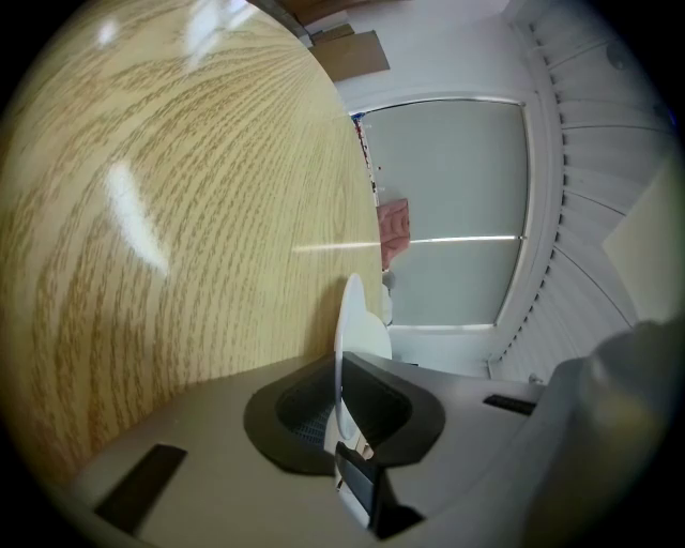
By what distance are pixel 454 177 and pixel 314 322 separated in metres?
2.21

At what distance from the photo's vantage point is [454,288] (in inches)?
83.72

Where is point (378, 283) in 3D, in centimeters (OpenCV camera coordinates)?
(9.6, 2.1, 39.0)

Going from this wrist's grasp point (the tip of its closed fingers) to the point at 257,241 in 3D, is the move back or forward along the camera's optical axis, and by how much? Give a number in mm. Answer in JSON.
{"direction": "back", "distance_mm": 42}

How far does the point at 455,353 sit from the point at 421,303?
4.528 feet

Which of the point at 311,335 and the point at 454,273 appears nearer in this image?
the point at 311,335

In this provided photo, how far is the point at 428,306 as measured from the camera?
2.44m

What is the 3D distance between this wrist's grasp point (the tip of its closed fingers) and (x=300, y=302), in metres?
0.05

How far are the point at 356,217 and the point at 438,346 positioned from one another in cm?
329.9

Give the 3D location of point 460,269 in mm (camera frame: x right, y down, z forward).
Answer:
(1705, -74, 1958)

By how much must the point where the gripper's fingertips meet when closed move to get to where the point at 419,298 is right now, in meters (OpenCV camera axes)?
(1.267, 0.326, 2.305)

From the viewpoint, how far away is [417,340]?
2679mm

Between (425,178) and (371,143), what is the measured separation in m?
0.73

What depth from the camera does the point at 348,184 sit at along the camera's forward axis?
0.18 meters

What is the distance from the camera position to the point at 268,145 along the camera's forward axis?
68mm

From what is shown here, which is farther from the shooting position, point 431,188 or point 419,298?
point 419,298

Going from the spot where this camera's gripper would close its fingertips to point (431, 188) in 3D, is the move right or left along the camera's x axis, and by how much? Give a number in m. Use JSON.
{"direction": "right", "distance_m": 1.071}

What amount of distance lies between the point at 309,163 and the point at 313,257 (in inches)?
2.64

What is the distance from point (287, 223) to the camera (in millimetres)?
81

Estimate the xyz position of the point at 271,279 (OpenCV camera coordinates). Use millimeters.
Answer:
(-32, 3, 72)

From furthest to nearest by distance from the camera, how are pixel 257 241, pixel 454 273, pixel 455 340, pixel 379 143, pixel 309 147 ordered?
pixel 455 340 > pixel 454 273 > pixel 379 143 > pixel 309 147 > pixel 257 241

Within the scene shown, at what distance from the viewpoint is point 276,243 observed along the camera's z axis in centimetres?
7.4

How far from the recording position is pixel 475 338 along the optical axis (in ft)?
7.24

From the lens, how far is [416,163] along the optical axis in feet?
4.96

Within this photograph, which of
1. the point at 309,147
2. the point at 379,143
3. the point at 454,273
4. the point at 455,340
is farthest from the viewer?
the point at 455,340

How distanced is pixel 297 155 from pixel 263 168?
30 mm
